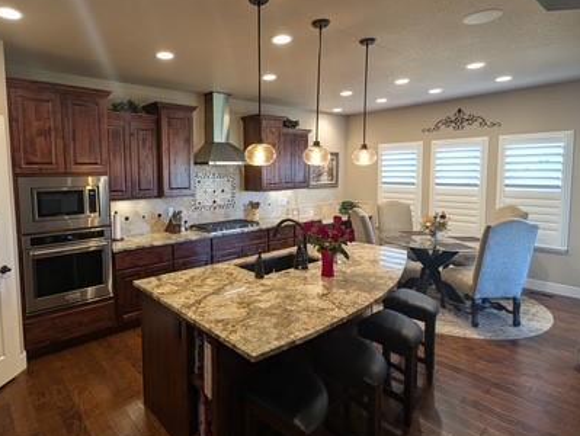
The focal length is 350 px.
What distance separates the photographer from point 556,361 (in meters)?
3.39

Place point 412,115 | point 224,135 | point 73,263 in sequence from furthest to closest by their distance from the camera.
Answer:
point 412,115 → point 224,135 → point 73,263

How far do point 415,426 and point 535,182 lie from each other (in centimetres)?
391

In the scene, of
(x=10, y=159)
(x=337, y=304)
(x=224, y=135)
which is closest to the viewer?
(x=337, y=304)

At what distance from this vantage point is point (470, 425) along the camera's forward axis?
8.17 ft

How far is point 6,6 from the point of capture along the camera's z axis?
1.80 metres

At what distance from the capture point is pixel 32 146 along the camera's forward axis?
2596 millimetres

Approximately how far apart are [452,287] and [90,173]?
3.94 meters

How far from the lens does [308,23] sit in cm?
242

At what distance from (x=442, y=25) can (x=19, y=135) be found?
132 inches

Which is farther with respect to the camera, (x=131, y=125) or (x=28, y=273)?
(x=131, y=125)

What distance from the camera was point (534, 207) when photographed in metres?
5.07

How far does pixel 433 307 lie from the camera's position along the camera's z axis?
2815mm

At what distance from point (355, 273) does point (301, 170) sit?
332cm

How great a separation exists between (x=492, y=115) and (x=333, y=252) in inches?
157

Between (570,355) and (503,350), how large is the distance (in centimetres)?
52

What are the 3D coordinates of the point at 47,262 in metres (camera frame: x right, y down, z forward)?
(-2.11, 0.38, 2.74)

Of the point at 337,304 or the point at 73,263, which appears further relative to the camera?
the point at 73,263

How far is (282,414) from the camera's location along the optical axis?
1.60 m

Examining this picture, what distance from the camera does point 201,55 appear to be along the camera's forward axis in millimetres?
2942

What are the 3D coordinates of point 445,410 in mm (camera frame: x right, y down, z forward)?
(986, 1269, 2610)

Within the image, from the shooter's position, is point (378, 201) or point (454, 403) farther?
point (378, 201)

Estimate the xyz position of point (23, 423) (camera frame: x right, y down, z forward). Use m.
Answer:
(-1.73, 1.32, 2.08)
